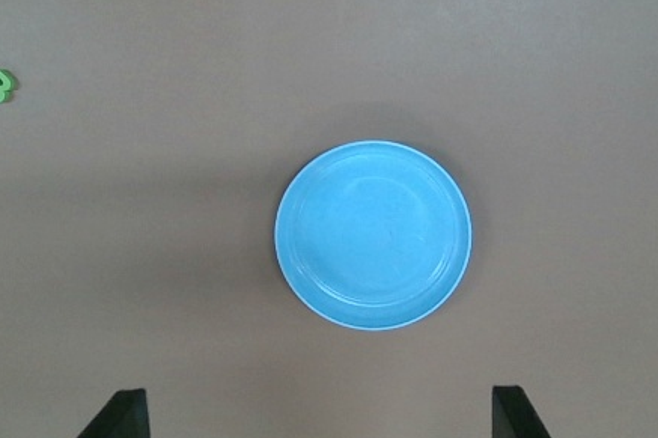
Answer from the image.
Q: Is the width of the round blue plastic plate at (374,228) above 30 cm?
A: no
